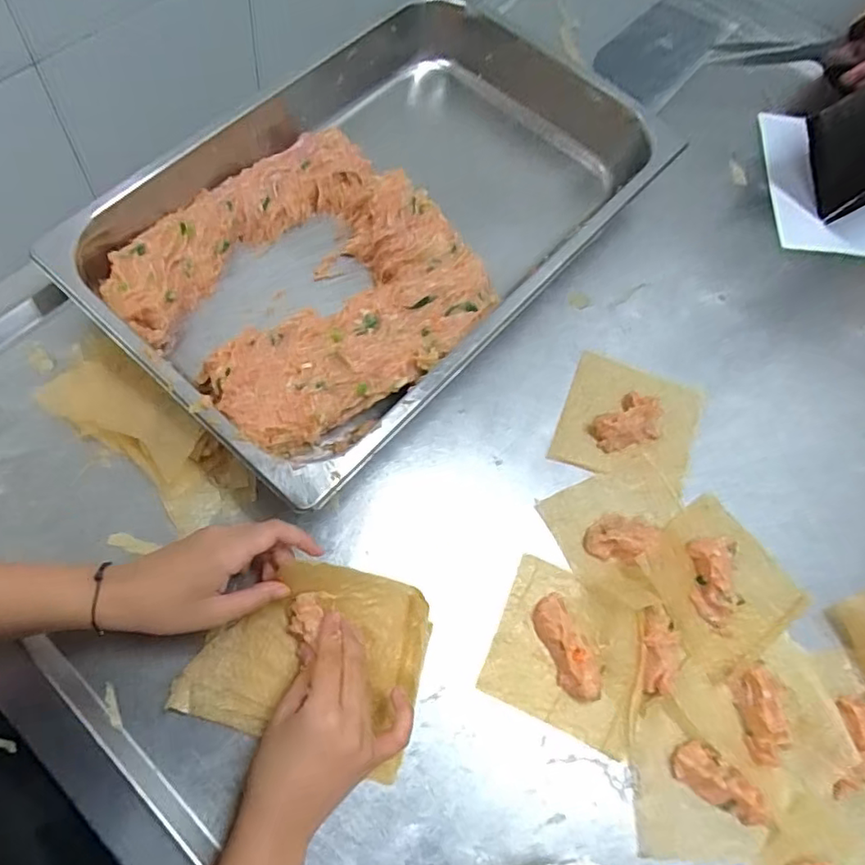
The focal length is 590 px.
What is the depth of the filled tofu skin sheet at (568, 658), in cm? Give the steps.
Edges: (525, 556), (624, 760)
Physical size ≈ 17.1 cm
Size in pixels = √((624 - 525)² + (760 - 556)²) = 227 px
Depth = focal length × physical size / size in pixels = 590 × 17.1 / 227 = 44.4 cm
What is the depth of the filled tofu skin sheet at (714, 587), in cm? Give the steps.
Edges: (662, 529), (768, 648)
Physical size ≈ 12.6 cm
Size in pixels = √((768 - 662)² + (648 - 529)²) = 159 px
Depth = focal length × physical size / size in pixels = 590 × 12.6 / 159 = 46.8 cm
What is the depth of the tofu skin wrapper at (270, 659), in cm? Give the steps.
Edges: (173, 681), (420, 679)
Physical size ≈ 18.0 cm
Size in pixels = √((420 - 173)² + (681 - 679)²) = 247 px
Depth = focal length × physical size / size in pixels = 590 × 18.0 / 247 = 43.0 cm
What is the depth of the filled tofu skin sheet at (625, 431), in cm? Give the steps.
Edges: (564, 403), (692, 446)
Physical size ≈ 11.9 cm
Size in pixels = √((692 - 564)² + (446 - 403)²) = 135 px
Depth = focal length × physical size / size in pixels = 590 × 11.9 / 135 = 52.0 cm
